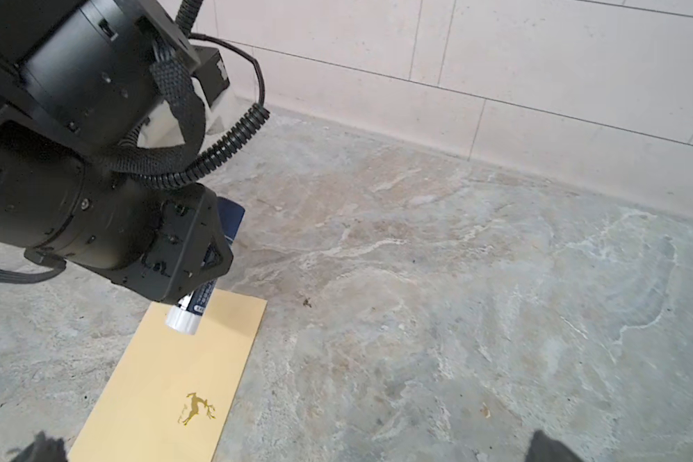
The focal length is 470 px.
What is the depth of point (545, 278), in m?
0.47
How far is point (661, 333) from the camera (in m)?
0.43
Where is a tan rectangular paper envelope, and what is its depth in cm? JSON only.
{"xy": [138, 461], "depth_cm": 36.0}
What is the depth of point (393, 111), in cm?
65.5
